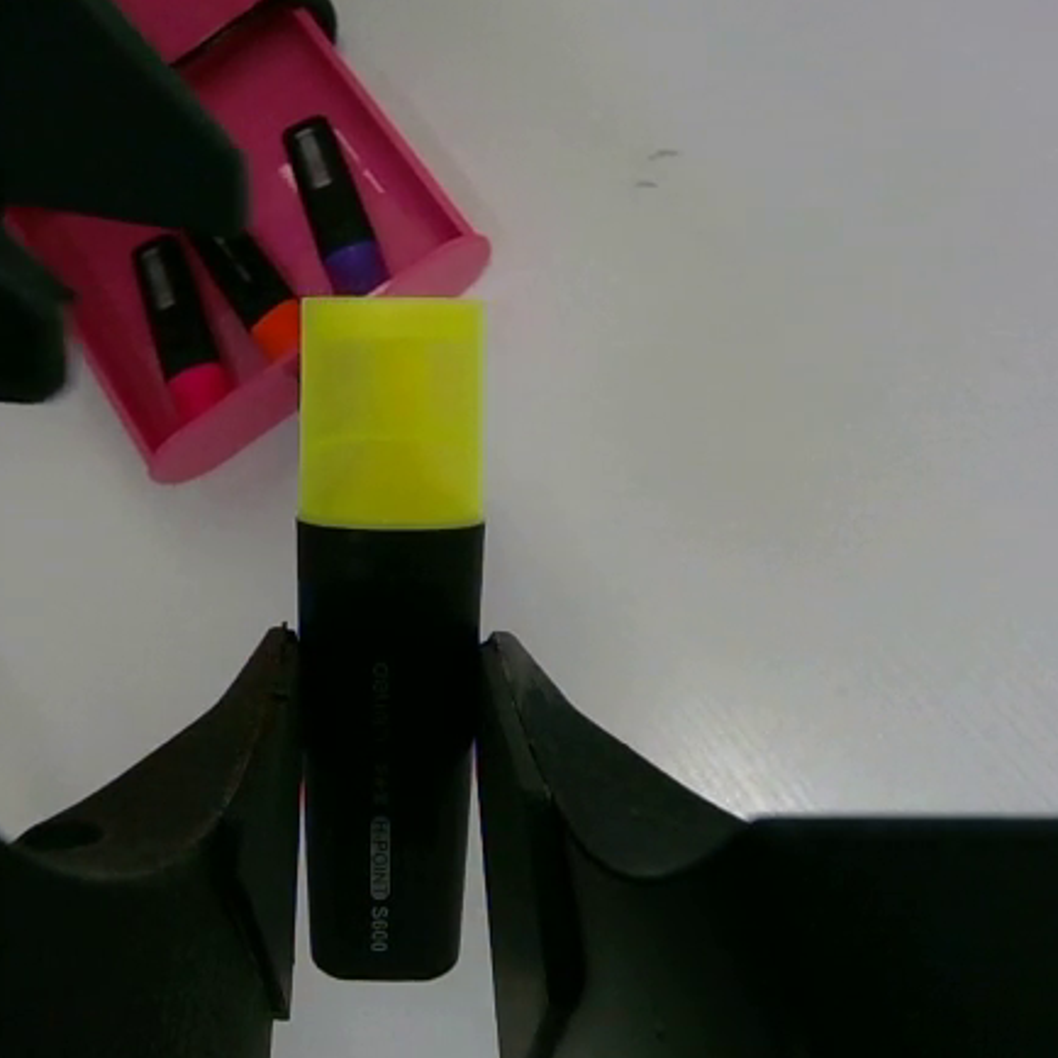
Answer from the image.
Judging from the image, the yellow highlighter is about 10.1 cm long.
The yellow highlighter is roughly 2.5 cm across.
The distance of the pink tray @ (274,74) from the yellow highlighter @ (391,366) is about 39.7 cm.
